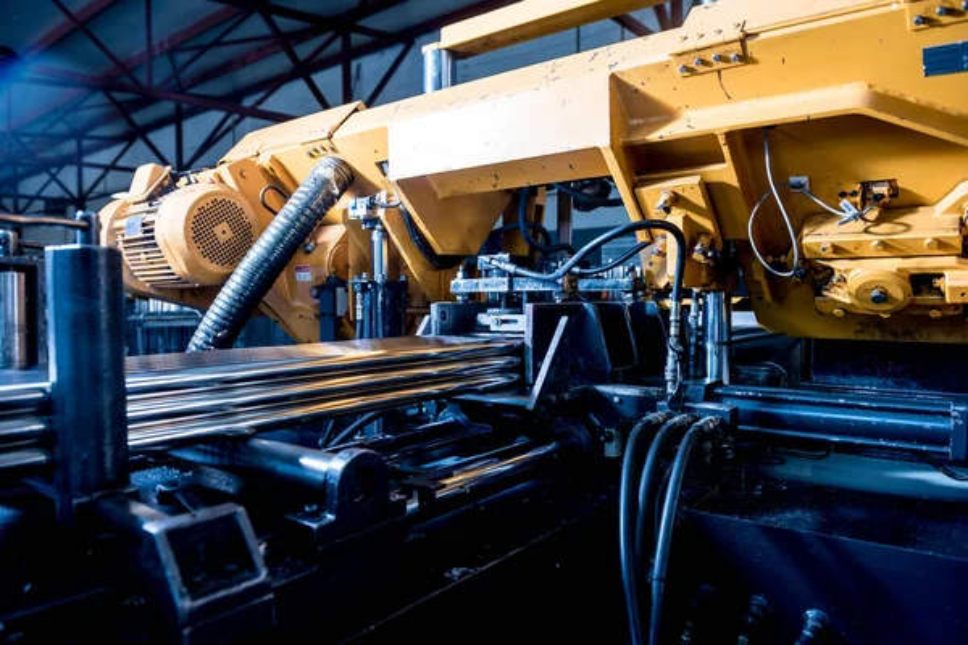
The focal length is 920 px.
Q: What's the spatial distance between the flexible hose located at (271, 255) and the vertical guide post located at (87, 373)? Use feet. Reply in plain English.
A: As the crow flies, the flexible hose located at (271, 255) to the vertical guide post located at (87, 373) is 6.1 feet.
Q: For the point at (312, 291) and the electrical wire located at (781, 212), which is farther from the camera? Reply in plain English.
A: Between the point at (312, 291) and the electrical wire located at (781, 212), the one lying at greater depth is the point at (312, 291).
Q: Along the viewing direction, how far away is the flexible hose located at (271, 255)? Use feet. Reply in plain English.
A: Looking through the camera, the flexible hose located at (271, 255) is about 11.5 feet away.
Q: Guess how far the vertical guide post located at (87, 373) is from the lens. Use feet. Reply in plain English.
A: The scene depth at the vertical guide post located at (87, 373) is 5.5 feet.
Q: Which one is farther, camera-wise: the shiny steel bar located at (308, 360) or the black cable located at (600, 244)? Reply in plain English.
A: Between the black cable located at (600, 244) and the shiny steel bar located at (308, 360), the one that lies farther from the camera is the black cable.
